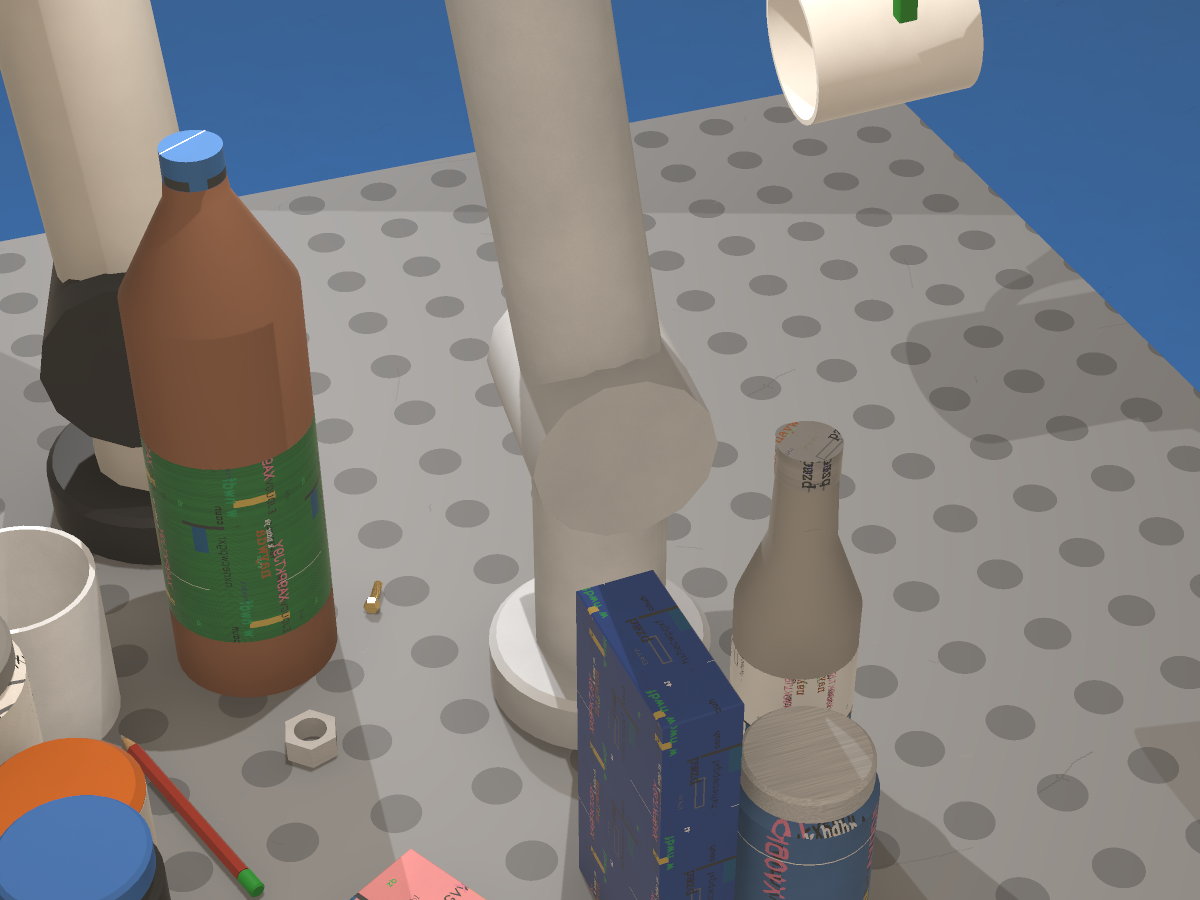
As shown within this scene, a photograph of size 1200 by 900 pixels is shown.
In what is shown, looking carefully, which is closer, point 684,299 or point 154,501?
point 154,501

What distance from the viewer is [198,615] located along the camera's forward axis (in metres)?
1.117

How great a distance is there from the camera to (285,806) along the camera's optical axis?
1084mm

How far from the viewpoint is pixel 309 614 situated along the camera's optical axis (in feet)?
3.720

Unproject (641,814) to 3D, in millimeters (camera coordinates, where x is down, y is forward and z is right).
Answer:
(158, 930, 18)

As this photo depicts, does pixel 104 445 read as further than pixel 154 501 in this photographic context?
Yes

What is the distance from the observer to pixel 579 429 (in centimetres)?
98.9

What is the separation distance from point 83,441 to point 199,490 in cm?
23.4

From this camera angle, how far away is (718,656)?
1.171 meters

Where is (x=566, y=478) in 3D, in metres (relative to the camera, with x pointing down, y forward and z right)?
(0.013, 1.004, -0.016)

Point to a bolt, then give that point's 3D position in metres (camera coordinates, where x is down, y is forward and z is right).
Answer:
[373,598], at (0.083, 1.198, -0.127)

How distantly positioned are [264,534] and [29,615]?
0.517ft

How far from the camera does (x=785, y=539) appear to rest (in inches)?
37.89

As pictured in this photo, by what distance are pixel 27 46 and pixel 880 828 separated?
1.885 feet

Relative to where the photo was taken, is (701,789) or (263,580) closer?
(701,789)

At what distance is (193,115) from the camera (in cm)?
331.1

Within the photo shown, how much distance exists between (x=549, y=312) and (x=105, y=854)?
0.306 m

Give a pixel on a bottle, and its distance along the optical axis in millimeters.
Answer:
(228, 432), 1039 millimeters

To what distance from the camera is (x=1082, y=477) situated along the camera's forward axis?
4.248 feet
